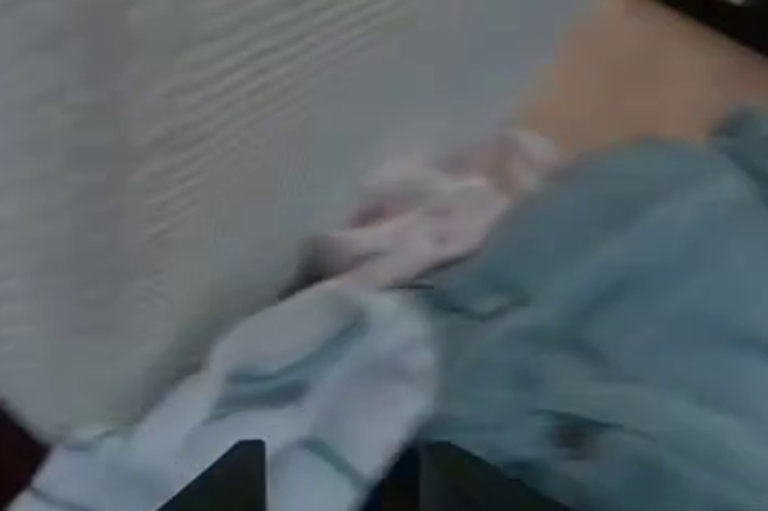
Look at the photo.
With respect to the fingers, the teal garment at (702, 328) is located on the right.
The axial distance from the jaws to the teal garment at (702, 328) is 103mm.
